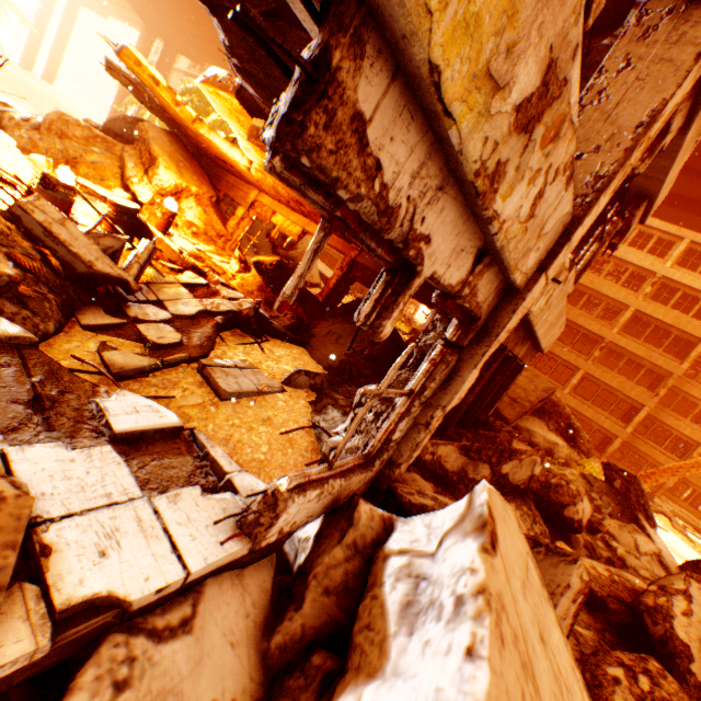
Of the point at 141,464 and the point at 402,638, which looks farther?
the point at 141,464

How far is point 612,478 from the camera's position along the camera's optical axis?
24.9ft

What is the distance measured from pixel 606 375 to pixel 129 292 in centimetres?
3304

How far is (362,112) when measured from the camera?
0.97 meters

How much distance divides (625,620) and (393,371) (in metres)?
4.47

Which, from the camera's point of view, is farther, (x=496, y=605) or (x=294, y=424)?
(x=294, y=424)

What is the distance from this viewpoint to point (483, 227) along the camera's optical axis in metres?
1.84

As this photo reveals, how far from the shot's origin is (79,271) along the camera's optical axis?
4.27 m

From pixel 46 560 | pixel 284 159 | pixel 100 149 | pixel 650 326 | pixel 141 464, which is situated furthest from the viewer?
pixel 650 326

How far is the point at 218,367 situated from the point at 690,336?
3421 cm

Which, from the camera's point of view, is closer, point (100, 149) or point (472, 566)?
point (472, 566)

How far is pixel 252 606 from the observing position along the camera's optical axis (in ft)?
7.48

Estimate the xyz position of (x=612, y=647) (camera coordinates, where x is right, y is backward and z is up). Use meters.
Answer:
(2.86, -3.82, -3.24)

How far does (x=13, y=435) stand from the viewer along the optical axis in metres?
2.05

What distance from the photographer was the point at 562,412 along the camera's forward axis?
12148 millimetres

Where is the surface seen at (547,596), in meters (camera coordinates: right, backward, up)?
(1.28, -2.28, -1.60)

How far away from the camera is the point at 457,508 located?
2.28m

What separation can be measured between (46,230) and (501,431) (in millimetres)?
6895

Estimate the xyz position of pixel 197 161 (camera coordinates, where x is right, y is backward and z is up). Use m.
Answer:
(-5.58, -12.80, 6.90)

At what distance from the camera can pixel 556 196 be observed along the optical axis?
223 centimetres

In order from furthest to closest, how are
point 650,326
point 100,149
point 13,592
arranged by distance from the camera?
point 650,326 > point 100,149 > point 13,592

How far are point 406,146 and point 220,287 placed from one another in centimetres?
587

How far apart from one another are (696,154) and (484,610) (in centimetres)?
2429
